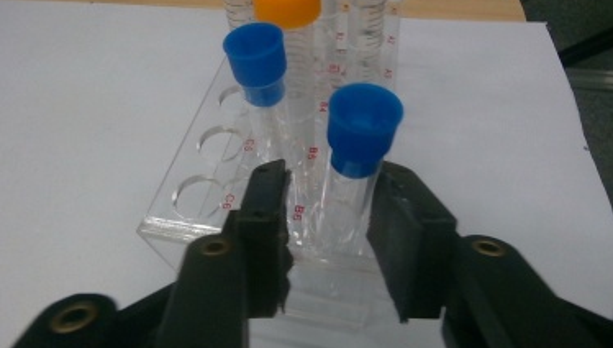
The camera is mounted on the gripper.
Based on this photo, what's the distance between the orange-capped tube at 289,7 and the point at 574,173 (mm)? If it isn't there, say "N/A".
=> 191
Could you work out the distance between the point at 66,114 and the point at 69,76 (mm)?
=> 45
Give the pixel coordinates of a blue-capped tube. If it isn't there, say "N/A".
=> 353,164
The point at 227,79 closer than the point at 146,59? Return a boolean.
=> True
